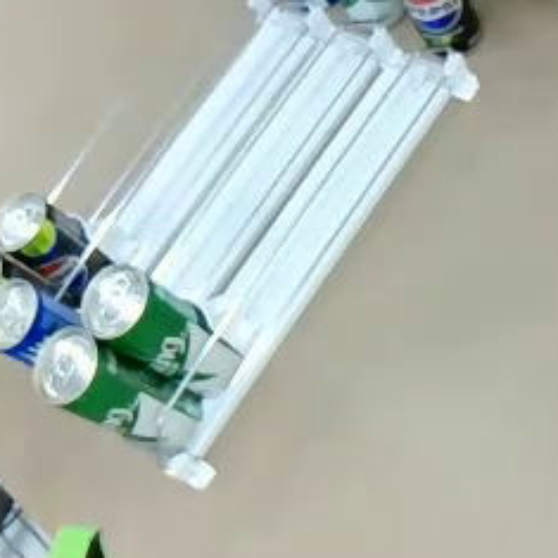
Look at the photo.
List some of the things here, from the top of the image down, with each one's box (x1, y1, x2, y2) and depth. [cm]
green soda can: [81, 266, 242, 397]; 52.1 cm
green soda can: [33, 328, 199, 446]; 51.5 cm

